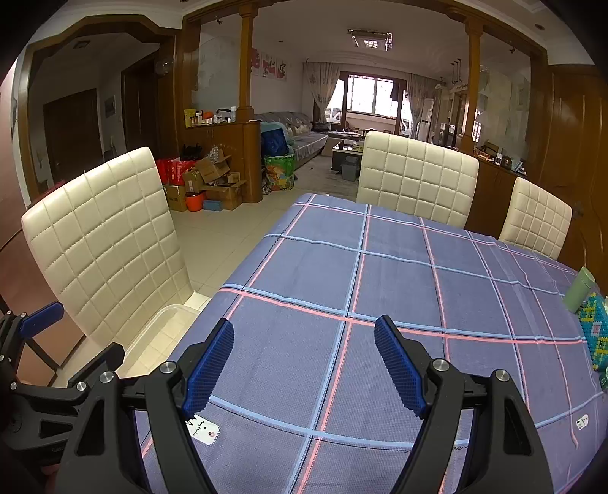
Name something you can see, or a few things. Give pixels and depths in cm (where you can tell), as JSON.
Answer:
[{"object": "blue-violet checked cloth", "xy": [380, 274], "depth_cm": 38.5}, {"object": "pale green cup", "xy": [580, 291]}]

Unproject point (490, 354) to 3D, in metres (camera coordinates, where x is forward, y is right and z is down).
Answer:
(0.244, 0.280, 0.144)

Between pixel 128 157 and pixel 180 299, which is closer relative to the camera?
pixel 128 157

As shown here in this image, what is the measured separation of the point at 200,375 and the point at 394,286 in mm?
344

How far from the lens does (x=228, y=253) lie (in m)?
1.68

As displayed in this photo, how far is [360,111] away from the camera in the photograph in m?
4.90

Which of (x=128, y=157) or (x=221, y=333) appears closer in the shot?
(x=221, y=333)

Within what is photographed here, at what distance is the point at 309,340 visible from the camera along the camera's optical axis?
11.02 inches

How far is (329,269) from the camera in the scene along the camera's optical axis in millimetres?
390

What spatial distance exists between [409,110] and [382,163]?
18.042 feet

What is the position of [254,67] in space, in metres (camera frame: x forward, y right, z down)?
(2.798, -0.807, -3.114)

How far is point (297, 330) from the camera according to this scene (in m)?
0.29

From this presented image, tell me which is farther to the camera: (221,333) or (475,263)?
(475,263)

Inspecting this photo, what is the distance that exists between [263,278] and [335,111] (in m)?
6.05

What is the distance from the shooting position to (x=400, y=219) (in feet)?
1.83

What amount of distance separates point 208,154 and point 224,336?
236.2cm

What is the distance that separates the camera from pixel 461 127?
2837mm

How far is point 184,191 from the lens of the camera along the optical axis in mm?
2140
